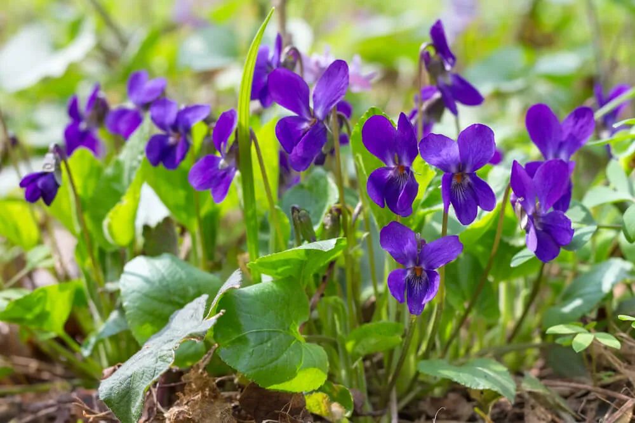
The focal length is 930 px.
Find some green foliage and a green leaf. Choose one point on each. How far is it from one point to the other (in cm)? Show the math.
Green foliage: at (270, 337), depth: about 17.3 cm
Green leaf: at (247, 147), depth: about 18.2 cm
Offset in the image plane: about 3.6 cm
Depth offset = 18.2 - 17.3 = 0.9 cm
Distance = sqrt(offset in the image plane^2 + depth offset^2) = sqrt(3.6^2 + 0.9^2) = 3.7 cm
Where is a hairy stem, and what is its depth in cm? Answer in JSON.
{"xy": [484, 274], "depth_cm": 18.8}
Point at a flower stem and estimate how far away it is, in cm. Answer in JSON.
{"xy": [344, 217], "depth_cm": 18.9}
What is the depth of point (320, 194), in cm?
20.4
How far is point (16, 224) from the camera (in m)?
0.238
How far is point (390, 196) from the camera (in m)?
0.170
